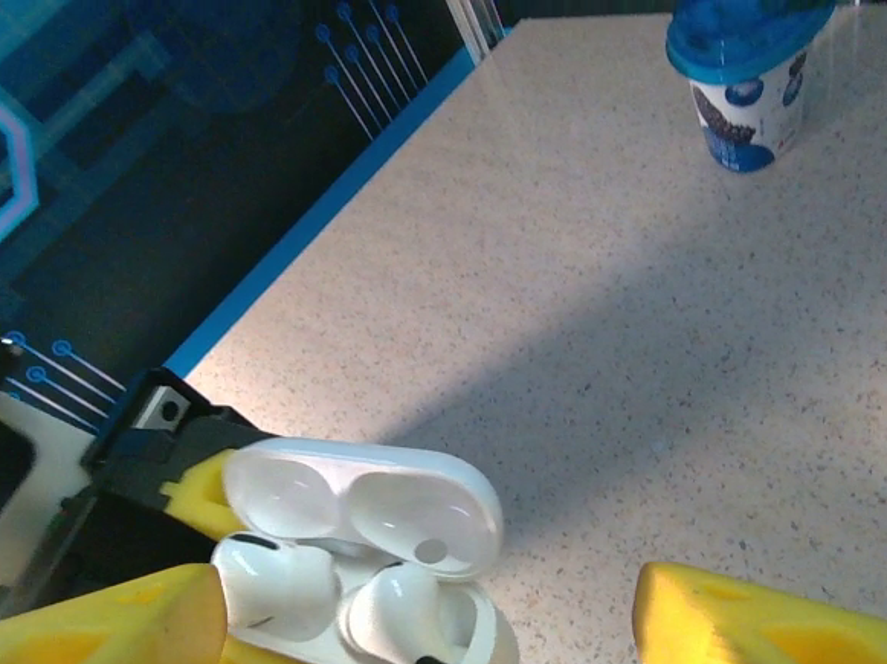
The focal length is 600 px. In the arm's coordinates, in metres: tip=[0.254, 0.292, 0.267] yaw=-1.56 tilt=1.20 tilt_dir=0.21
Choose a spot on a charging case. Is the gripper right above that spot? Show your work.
Charging case: pixel (377, 504)
Where the gripper would land: (444, 605)
Error right in the image ≈ -0.010 m
Error up in the image ≈ 0.018 m
Image right, in the arm's axes = (cos(yaw), sin(yaw)) = (cos(-1.56), sin(-1.56)) = (0.011, -1.000)
Image up, in the arm's axes = (-sin(yaw), cos(yaw)) = (1.000, 0.011)
Move = error right × image right + error up × image up = -0.010 × (0.011, -1.000) + 0.018 × (1.000, 0.011) = (0.018, 0.010) m
New position = tip + move = (0.254, 0.292) + (0.018, 0.010) = (0.272, 0.302) m
Distance to move = √(0.018² + 0.010²) = 0.021 m
Lined up (within 0.02 m)? 0.021 ≥ 0.02, so no
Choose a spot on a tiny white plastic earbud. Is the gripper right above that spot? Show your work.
Tiny white plastic earbud: pixel (283, 588)
Where the gripper would land: (444, 605)
Error right in the image ≈ -0.031 m
Error up in the image ≈ 0.007 m
Image right, in the arm's axes = (cos(yaw), sin(yaw)) = (cos(-1.56), sin(-1.56)) = (0.011, -1.000)
Image up, in the arm's axes = (-sin(yaw), cos(yaw)) = (1.000, 0.011)
Move = error right × image right + error up × image up = -0.031 × (0.011, -1.000) + 0.007 × (1.000, 0.011) = (0.007, 0.031) m
New position = tip + move = (0.254, 0.292) + (0.007, 0.031) = (0.261, 0.323) m
Distance to move = √(0.007² + 0.031²) = 0.032 m
Lined up (within 0.02 m)? 0.032 ≥ 0.02, so no
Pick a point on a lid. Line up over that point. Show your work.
Lid: pixel (724, 41)
Where the gripper would land: (444, 605)
Error right in the image ≈ 0.145 m
Error up in the image ≈ 0.375 m
Image right, in the arm's axes = (cos(yaw), sin(yaw)) = (cos(-1.56), sin(-1.56)) = (0.011, -1.000)
Image up, in the arm's axes = (-sin(yaw), cos(yaw)) = (1.000, 0.011)
Move = error right × image right + error up × image up = 0.145 × (0.011, -1.000) + 0.375 × (1.000, 0.011) = (0.377, -0.141) m
New position = tip + move = (0.254, 0.292) + (0.377, -0.141) = (0.631, 0.151) m
Distance to move = √(0.377² + (-0.141)²) = 0.403 m
Lined up before moving (within 0.02 m)? 0.403 ≥ 0.02, so no
